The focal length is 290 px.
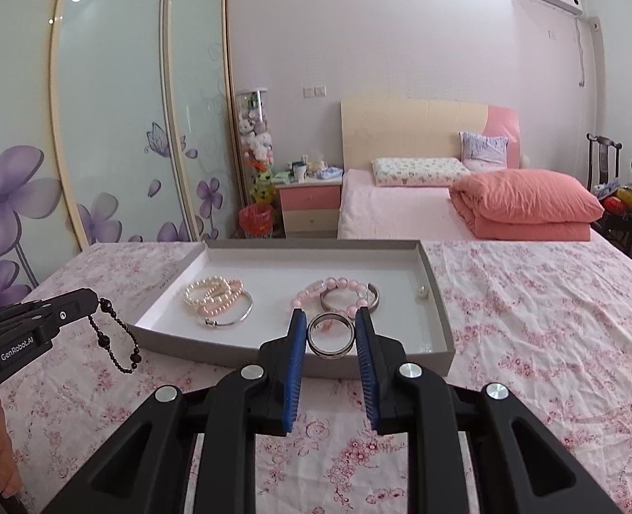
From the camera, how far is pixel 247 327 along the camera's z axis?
0.985 feet

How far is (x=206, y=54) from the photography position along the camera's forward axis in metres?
1.566

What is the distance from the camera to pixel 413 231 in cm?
117.6

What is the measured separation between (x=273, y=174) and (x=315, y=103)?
65.6cm

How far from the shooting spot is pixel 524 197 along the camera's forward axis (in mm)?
930

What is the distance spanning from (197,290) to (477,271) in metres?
0.382

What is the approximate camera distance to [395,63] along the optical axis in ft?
5.815

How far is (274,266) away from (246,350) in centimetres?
18.9

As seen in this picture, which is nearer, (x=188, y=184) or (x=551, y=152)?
(x=188, y=184)

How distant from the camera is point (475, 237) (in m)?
1.089

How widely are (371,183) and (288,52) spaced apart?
1.267 meters

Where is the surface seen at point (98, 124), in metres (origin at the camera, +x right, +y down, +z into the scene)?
(-0.939, -0.543, 0.862)

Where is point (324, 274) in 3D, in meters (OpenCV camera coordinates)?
(0.011, 0.023, 0.379)

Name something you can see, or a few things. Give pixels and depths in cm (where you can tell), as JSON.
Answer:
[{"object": "tray", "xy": [270, 332]}, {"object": "silver ring", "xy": [329, 336]}, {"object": "dark bead strand", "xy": [115, 337]}, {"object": "single pearl", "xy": [422, 291], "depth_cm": 31.2}, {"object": "flowered bedspread", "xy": [540, 314], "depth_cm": 25.3}, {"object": "pink bead bracelet", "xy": [332, 291]}]

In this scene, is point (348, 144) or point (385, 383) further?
point (348, 144)

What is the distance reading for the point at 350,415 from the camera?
7.83 inches

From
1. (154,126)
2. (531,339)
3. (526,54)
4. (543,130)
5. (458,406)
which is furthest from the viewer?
(543,130)

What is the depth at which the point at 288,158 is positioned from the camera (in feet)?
7.387
